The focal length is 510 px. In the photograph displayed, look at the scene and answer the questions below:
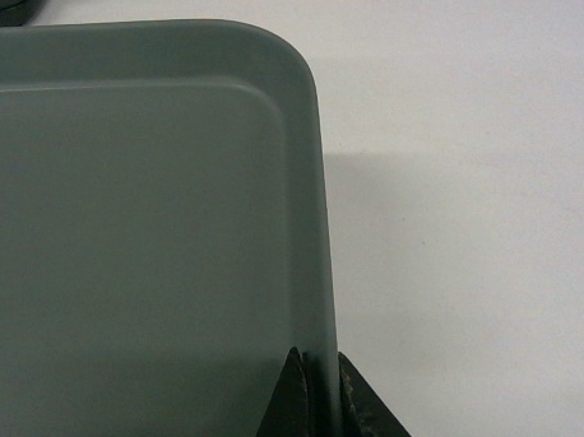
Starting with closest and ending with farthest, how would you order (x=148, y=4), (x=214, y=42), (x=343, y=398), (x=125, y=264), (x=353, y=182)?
(x=343, y=398)
(x=125, y=264)
(x=214, y=42)
(x=353, y=182)
(x=148, y=4)

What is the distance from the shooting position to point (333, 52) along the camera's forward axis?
287 millimetres

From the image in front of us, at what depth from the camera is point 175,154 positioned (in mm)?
144

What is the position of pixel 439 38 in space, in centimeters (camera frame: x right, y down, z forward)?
(8.1, -10.0, 29.5)

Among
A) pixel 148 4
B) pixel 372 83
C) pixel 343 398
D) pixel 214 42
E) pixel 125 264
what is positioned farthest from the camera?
pixel 148 4

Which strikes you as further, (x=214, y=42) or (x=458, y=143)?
(x=458, y=143)

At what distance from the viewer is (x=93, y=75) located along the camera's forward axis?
0.16m

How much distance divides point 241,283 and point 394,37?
224mm

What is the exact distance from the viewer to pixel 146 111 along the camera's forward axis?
0.507 feet

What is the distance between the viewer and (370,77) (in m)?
0.27

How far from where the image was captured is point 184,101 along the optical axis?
0.514ft

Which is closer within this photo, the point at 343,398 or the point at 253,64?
the point at 343,398

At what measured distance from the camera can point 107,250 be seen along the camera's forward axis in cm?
12.4

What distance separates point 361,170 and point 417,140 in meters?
0.03

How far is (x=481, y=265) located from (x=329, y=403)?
0.13m

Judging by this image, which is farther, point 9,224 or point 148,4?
point 148,4

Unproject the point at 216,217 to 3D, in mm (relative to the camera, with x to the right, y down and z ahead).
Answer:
(-20, 0, 131)

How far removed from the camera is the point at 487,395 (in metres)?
0.16

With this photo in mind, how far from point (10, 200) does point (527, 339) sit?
16.7 cm

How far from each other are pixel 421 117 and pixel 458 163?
34 millimetres

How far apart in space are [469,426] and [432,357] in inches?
0.95

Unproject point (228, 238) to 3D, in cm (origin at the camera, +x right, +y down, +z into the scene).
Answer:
(-1.6, 0.5, 12.7)

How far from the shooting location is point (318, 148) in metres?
0.12
